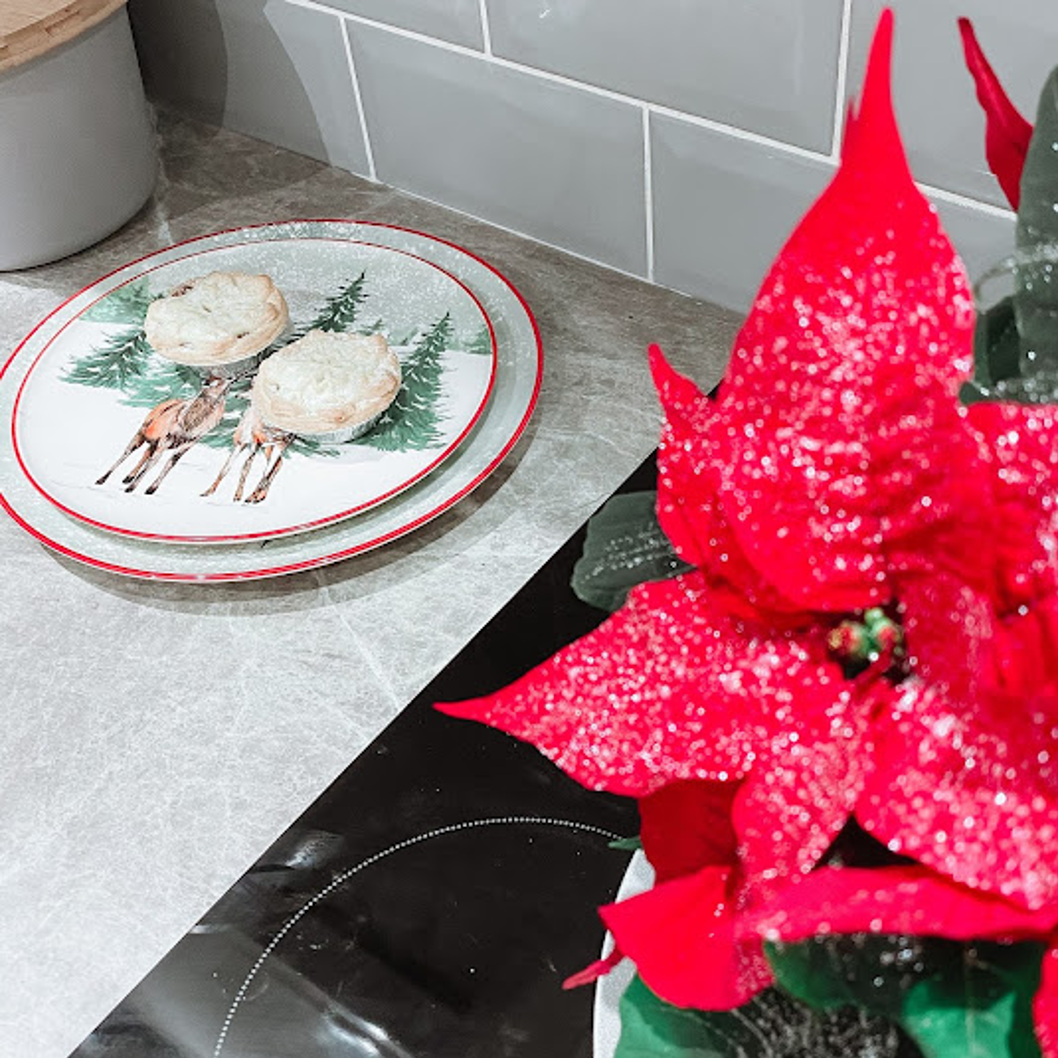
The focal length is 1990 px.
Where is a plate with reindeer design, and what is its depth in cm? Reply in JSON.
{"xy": [218, 420], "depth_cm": 84.8}
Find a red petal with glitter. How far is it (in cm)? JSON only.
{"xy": [841, 400], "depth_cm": 45.2}
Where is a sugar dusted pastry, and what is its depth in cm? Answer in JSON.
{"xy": [327, 384], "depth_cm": 82.3}
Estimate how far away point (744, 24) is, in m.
0.827
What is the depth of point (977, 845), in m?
0.433
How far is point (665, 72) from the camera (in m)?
0.865
